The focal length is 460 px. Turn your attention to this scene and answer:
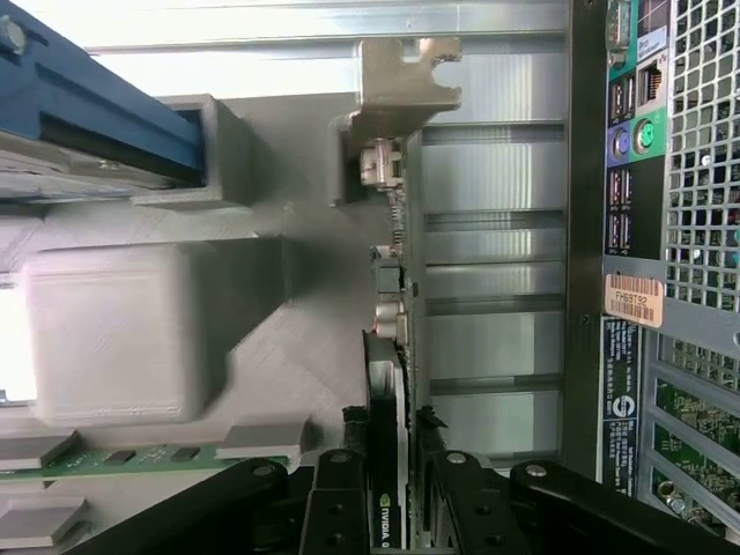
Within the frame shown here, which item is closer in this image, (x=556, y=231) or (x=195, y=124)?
(x=195, y=124)

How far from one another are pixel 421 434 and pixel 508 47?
171 millimetres

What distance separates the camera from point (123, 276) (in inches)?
2.66

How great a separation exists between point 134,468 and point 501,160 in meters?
0.212

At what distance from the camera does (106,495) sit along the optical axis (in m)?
0.219

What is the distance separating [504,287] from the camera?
216mm

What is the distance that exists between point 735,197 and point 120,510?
27.8 centimetres

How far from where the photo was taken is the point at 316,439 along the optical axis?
0.219 metres

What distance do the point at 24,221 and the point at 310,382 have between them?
0.148m

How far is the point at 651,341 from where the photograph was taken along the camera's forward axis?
7.87 inches

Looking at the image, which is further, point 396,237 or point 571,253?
point 571,253

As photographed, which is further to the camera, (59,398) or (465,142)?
(465,142)

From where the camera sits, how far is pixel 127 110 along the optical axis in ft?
0.372

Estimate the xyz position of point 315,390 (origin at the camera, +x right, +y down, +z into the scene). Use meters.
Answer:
(-0.026, 0.051, 0.216)

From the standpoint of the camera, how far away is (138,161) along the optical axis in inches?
4.86

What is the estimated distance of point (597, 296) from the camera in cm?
20.1

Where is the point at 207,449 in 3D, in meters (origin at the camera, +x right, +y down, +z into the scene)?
(-0.074, 0.076, 0.208)

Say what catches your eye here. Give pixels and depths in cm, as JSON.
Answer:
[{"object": "gpu", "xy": [385, 371], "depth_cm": 14.1}]
